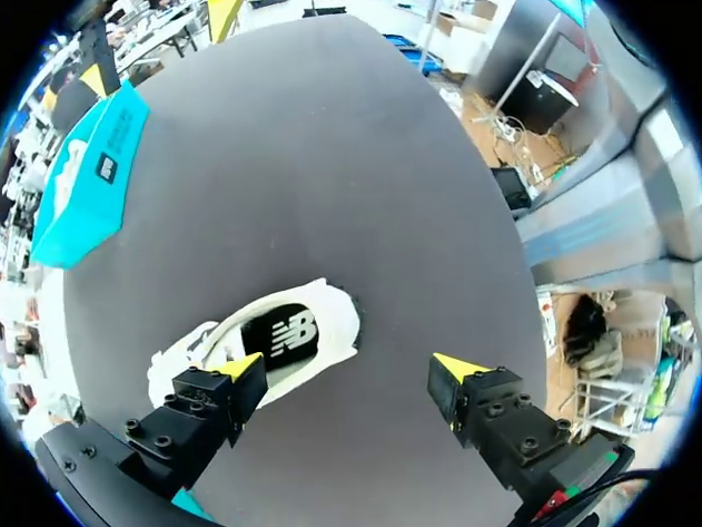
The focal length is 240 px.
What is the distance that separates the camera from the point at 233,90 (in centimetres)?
33.7

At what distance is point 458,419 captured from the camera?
6.8 cm

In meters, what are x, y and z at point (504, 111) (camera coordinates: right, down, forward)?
(1.217, -1.206, 1.277)

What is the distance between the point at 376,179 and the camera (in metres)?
0.300

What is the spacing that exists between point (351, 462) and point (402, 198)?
0.354m

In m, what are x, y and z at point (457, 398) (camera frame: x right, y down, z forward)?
(0.040, 0.050, 0.071)

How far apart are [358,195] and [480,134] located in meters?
1.550

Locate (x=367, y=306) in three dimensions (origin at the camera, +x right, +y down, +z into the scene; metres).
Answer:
(0.019, 0.050, 0.266)

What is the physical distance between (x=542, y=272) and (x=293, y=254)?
27.23 inches

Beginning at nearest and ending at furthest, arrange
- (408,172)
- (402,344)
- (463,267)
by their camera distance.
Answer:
(402,344) → (463,267) → (408,172)

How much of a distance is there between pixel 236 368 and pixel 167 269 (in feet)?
0.913

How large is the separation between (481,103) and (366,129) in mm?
1814

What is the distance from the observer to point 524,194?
0.803m

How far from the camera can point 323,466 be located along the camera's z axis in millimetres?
219

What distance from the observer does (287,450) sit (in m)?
0.222

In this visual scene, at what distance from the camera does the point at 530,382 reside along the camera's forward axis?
0.250 meters

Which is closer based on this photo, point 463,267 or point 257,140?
point 463,267

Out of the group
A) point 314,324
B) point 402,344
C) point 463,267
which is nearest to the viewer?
point 314,324

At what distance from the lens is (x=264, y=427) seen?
0.746 feet

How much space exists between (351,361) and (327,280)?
0.098 m

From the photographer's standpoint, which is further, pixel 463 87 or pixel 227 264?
pixel 463 87

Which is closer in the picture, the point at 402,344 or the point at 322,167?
the point at 402,344

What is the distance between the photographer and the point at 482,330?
10.43 inches
